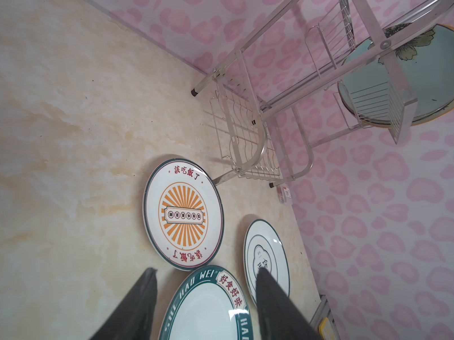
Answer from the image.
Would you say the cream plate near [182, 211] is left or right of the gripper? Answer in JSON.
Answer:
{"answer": "left"}
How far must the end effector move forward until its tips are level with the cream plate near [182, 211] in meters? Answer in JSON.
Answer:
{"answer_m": 0.214}
